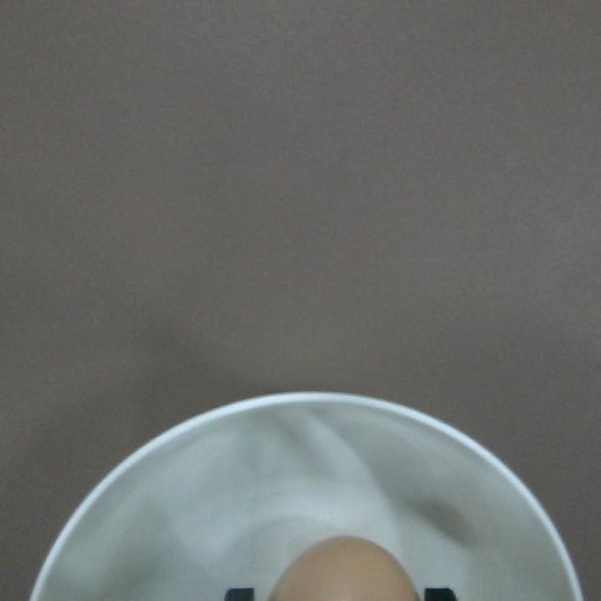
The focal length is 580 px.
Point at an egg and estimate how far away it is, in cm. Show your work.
Pixel: (346, 569)
Edge pixels: (287, 568), (403, 568)
Span in pixels = 403 - 287 = 116 px
Actual span ~ 3.0 cm
Distance from the camera = focal length * actual span / span in pixels = 580 * 3.0 / 116 = 15.0 cm
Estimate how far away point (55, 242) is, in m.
0.161
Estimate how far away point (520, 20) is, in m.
0.164
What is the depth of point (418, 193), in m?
0.165
